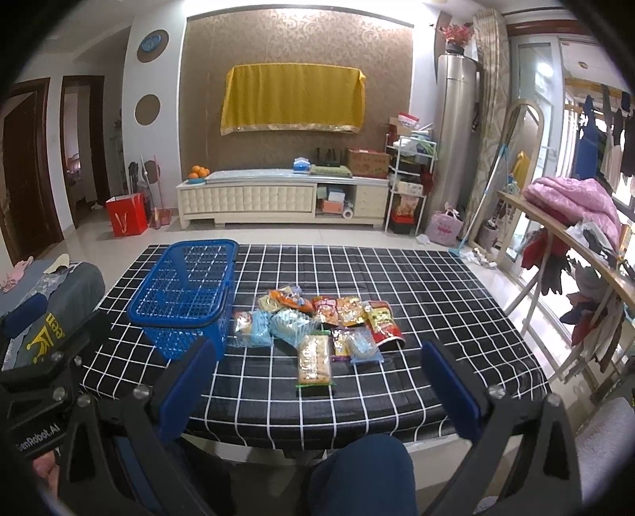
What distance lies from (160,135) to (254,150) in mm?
833

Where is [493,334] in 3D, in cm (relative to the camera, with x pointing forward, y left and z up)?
(46.6, -43.1, -16.4)

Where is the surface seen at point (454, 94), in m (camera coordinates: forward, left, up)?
(1.224, -0.996, 1.268)

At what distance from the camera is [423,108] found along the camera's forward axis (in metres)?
1.508

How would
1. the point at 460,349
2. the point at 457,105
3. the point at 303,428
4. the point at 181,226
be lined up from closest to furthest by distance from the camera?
the point at 303,428 → the point at 460,349 → the point at 457,105 → the point at 181,226

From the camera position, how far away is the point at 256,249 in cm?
73.6

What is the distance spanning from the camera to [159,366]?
13.87 inches

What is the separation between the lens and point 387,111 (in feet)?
5.168

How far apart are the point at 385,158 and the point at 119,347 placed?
1922mm

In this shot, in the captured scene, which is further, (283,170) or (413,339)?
(283,170)

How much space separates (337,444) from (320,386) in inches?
4.09

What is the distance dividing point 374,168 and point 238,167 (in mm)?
1085

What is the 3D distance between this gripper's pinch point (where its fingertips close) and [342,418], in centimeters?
27.1

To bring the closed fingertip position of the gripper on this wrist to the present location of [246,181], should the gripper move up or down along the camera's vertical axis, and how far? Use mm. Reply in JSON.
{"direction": "up", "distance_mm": 663}

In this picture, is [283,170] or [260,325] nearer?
[260,325]

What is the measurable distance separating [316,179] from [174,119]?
1.282 metres

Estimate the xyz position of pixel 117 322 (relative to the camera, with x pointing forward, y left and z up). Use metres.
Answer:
(0.418, 0.477, -0.130)

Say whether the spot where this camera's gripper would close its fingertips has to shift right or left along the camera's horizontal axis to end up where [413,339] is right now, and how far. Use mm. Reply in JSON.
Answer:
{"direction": "right", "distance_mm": 198}

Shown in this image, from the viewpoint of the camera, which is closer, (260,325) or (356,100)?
(260,325)

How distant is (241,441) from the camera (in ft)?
0.955

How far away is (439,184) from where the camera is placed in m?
1.633

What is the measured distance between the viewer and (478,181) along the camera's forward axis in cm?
155.1

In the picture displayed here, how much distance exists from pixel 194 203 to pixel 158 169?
505mm

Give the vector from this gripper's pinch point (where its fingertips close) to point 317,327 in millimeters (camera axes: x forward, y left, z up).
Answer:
(342, 2, -83)

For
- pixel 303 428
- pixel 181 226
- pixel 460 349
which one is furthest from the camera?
pixel 181 226

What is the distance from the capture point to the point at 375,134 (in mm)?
1687

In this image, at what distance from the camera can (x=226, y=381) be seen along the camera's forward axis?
1.170 feet
